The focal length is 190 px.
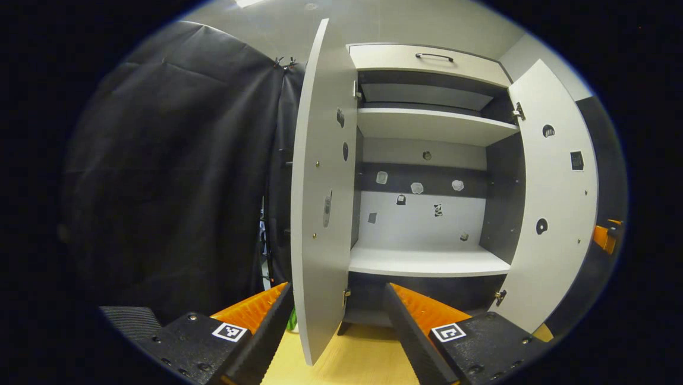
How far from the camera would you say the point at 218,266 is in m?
0.540

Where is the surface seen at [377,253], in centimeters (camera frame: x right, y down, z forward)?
(10.6, 20.4, 52.8)

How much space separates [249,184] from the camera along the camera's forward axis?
695 mm

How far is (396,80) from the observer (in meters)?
0.490

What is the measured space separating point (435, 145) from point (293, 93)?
0.709 meters

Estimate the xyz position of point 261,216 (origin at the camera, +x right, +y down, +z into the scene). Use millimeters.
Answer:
(-365, 123, 810)

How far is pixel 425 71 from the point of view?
401 mm

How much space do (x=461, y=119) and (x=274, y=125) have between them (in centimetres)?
73.9

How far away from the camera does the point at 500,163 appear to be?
46.2cm

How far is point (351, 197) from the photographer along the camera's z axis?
0.401 m

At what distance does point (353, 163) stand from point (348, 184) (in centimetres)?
6.6

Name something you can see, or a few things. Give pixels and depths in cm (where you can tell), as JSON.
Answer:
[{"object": "cabinet", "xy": [431, 164], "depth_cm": 62.3}, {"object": "wooden table", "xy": [353, 367]}]

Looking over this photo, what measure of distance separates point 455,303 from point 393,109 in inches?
26.91

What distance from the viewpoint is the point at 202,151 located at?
19.27 inches

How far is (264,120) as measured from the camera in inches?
29.09

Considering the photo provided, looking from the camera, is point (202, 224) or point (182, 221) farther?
point (202, 224)

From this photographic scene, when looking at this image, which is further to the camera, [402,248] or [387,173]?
[387,173]

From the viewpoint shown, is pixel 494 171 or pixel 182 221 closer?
pixel 182 221
